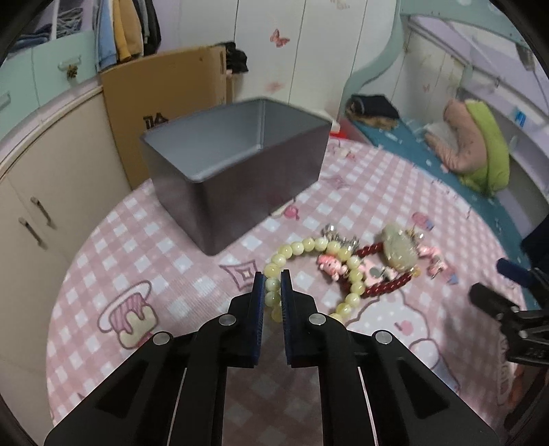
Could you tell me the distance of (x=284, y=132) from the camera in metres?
0.22

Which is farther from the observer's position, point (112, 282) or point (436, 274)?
point (436, 274)

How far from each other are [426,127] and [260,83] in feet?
3.94

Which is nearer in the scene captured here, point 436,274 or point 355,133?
point 436,274

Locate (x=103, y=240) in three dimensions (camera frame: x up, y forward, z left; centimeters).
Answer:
(-1.1, 14.7, 15.1)

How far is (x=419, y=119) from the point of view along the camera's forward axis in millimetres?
1322

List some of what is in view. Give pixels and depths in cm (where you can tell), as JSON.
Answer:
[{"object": "dark red bead bracelet", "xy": [387, 286]}, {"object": "pale green stone pendant", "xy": [398, 247], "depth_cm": 15.1}, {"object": "open grey metal box", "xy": [236, 171], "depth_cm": 11.8}, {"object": "pale yellow bead bracelet", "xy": [308, 245]}]

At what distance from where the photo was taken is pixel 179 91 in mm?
554

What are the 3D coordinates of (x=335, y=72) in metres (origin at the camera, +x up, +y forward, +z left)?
(1.051, 1.103, -0.436)

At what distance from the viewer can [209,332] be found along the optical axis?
0.07m

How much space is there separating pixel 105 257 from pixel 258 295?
14.1 centimetres

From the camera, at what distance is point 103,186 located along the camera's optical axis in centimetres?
63.1

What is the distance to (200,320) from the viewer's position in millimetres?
119

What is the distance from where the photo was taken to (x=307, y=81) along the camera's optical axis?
3.786ft

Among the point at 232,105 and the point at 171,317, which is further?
the point at 232,105

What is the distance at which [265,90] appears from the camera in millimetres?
1190

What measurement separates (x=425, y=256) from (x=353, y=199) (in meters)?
0.10

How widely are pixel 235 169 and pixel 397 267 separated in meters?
0.14
